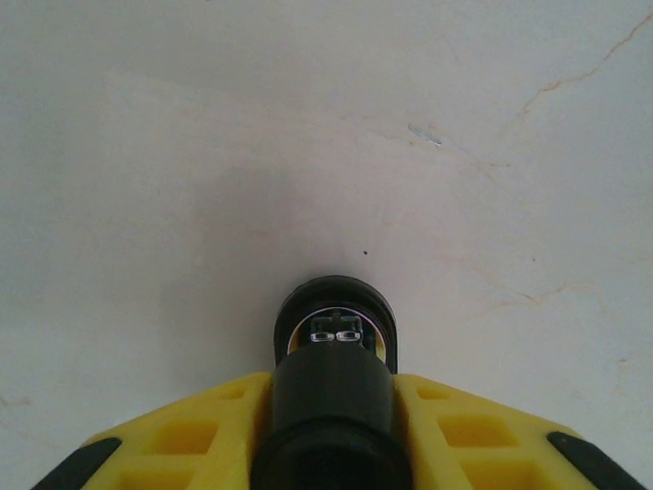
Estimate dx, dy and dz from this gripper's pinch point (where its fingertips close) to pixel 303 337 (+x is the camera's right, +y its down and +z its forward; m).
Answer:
(-0.008, -0.008, 0.021)

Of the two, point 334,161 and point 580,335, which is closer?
point 334,161

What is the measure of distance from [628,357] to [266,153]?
0.518ft

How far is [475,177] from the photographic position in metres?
0.135

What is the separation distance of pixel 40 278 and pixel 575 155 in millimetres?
178

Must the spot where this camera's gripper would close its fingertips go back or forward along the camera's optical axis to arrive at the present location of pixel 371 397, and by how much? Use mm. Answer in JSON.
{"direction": "back", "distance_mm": 24}

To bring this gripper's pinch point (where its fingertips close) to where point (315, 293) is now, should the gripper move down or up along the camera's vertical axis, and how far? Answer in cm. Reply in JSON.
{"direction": "up", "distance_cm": 2.1}

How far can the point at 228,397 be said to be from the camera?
3.13 inches

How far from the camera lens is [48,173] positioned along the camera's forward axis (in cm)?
11.0

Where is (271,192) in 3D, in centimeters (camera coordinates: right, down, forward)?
(-1.7, -1.6, 12.3)

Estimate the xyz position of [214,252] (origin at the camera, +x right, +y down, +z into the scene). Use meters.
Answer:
(-0.034, 0.002, 0.121)

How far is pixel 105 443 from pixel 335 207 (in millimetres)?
86

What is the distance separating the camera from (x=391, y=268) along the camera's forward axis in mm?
133

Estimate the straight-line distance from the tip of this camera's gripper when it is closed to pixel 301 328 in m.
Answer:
0.026

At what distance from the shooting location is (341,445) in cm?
6.0

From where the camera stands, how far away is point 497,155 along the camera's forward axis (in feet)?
0.447

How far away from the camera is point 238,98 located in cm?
11.8

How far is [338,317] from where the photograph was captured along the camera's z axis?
0.363 ft

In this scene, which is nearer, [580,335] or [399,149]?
[399,149]

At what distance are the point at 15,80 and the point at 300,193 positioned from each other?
8.2 cm

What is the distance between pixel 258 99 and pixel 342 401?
0.090 meters

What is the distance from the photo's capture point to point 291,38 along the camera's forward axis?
11.9cm

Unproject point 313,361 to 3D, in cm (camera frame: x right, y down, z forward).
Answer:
(-0.3, 2.3, 7.7)

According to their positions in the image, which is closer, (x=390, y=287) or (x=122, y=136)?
(x=122, y=136)

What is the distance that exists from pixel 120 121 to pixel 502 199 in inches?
4.85
